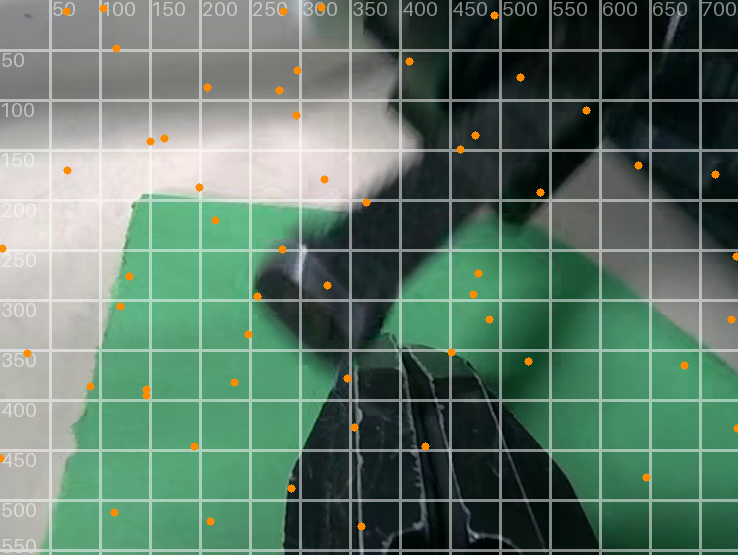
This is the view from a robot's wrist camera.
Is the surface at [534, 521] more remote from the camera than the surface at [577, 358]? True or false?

False.

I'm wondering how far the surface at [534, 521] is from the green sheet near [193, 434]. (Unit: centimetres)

I'd say 6 cm.

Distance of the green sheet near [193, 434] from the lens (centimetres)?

Approximately 10 cm.

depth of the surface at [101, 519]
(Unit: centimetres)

Depth: 9 cm.

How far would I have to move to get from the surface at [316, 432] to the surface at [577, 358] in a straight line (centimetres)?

Around 5 cm.

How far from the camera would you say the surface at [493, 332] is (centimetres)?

Somewhere near 11 cm.

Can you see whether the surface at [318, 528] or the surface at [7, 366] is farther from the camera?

The surface at [7, 366].

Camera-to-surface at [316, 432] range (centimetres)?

Somewhere near 7 cm.

